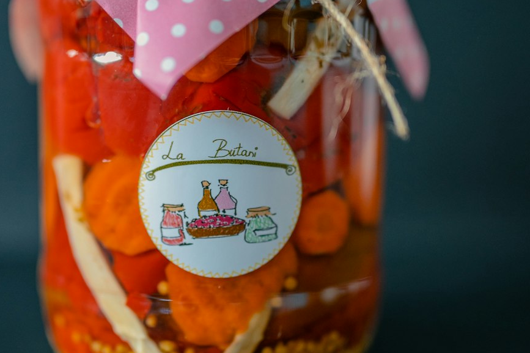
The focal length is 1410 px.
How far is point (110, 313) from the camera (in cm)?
37.4
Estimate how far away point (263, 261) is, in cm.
36.1
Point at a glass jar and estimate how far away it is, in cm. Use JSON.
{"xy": [132, 264], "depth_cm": 36.7}
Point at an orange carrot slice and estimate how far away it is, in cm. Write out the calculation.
Position in the image: (224, 298)
Edges: (174, 319), (296, 269)
Size in the image = √((296 - 174)² + (319 - 269)²) = 132 px
Physical size ≈ 3.4 cm
Distance from the camera = focal length · physical size / size in the image = 1410 · 3.4 / 132 = 36.3 cm
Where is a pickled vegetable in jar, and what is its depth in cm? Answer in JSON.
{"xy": [212, 126], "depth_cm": 35.2}
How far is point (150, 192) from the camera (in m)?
0.357
